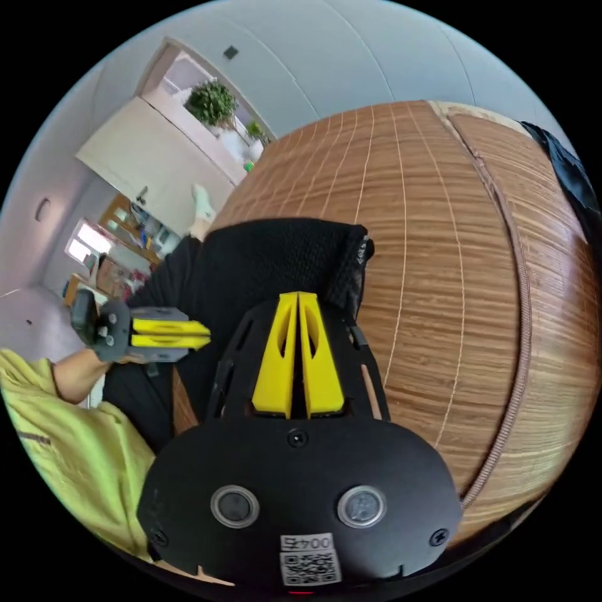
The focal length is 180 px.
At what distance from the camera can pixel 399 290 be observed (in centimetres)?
17.6

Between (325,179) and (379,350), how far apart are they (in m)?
0.367

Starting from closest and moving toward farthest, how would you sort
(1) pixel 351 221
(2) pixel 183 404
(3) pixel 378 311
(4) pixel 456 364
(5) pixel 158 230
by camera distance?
(4) pixel 456 364 → (3) pixel 378 311 → (1) pixel 351 221 → (2) pixel 183 404 → (5) pixel 158 230

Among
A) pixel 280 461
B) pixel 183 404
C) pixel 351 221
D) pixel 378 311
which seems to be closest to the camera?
pixel 280 461

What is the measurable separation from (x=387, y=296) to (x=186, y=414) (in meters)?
0.457

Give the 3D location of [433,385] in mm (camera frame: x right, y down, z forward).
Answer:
(119, 73, 126)

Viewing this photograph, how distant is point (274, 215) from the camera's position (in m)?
0.371

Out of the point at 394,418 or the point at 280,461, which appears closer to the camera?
the point at 280,461

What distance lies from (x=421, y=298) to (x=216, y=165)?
97.75 inches

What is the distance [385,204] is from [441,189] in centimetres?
9.5

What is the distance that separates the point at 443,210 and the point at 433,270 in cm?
10.2

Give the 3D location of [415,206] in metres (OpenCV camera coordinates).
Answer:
(0.158, -0.141, 0.196)

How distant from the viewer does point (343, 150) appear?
35.4 centimetres

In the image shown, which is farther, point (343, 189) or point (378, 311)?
point (343, 189)

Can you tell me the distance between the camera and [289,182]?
40.7cm

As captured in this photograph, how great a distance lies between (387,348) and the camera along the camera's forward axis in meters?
0.163

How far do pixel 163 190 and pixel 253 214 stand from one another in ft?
5.966

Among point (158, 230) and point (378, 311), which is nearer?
point (378, 311)

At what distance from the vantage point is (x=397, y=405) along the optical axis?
13.7 centimetres

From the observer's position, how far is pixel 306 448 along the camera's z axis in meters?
0.042

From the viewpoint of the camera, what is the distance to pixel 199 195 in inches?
25.97

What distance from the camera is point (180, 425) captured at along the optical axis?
0.309m

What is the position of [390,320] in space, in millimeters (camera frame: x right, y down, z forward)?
(91, 14, 171)
